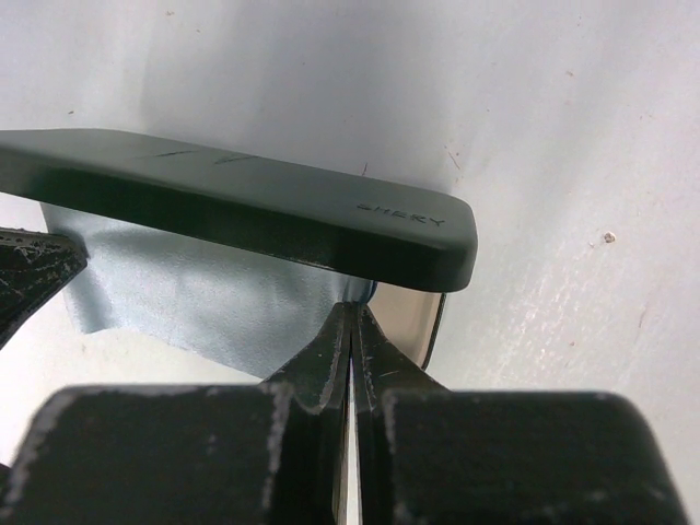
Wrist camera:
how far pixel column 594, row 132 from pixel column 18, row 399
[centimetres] Around 33.0 centimeters.
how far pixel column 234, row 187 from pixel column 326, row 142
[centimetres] Around 7.8 centimeters.
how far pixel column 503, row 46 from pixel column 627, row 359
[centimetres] Around 13.9 centimeters.
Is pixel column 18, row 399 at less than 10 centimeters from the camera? No.
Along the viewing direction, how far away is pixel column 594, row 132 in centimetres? Around 16.8 centimeters.
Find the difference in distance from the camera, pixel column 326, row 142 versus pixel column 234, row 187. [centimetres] Around 6.8 centimeters.
